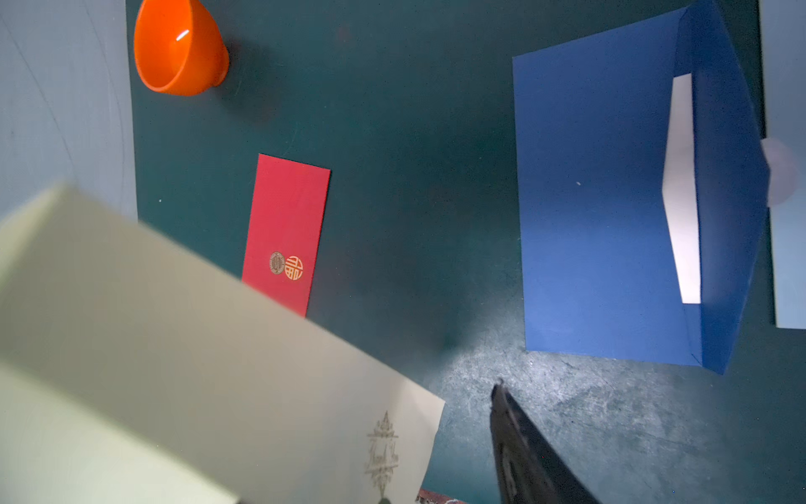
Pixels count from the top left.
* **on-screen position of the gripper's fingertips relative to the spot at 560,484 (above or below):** Above.
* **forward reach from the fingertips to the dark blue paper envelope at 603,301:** 10.5 centimetres.
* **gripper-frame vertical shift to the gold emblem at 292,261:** Down 7.0 centimetres.
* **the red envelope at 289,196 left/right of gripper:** Left.
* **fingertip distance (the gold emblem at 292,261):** 26.9 centimetres.
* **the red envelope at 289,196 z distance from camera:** 32.3 centimetres.
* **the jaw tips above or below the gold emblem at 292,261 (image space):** Below.
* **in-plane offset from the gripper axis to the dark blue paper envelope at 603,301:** Right 13.8 centimetres; down 3.6 centimetres.
